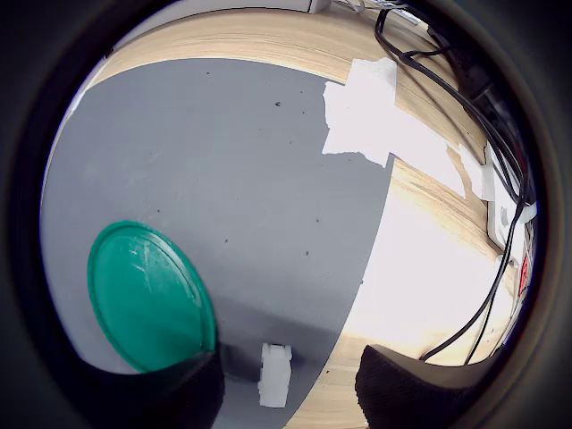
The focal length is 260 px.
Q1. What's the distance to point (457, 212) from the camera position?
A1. Roughly 10.8 centimetres.

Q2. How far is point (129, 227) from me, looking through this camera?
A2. Roughly 9.2 centimetres.

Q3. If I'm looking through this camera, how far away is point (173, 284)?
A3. Roughly 9.2 centimetres.

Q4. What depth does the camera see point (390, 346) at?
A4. Roughly 9.8 centimetres.

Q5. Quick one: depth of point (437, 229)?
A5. Roughly 10.6 centimetres.

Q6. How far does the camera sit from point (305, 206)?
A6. Roughly 10.3 centimetres.

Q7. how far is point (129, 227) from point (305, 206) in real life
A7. Roughly 8.1 centimetres.

